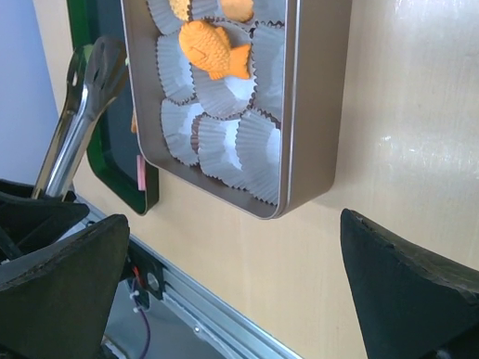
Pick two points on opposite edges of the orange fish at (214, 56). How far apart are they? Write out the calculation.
True span ≈ 3.9 cm
Endpoints: (214, 27), (214, 79)
Span in pixels = 79 − 27 = 52 px
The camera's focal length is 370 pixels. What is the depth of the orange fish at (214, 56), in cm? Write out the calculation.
Distance from the camera = focal length × true span / span in pixels = 370 × 3.9 / 52 = 27.8 cm
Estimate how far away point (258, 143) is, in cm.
28.8
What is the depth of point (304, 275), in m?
0.323
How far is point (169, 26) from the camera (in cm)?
32.8
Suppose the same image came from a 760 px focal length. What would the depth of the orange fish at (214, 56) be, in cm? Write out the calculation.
Distance from the camera = focal length × true span / span in pixels = 760 × 3.9 / 52 = 57.0 cm
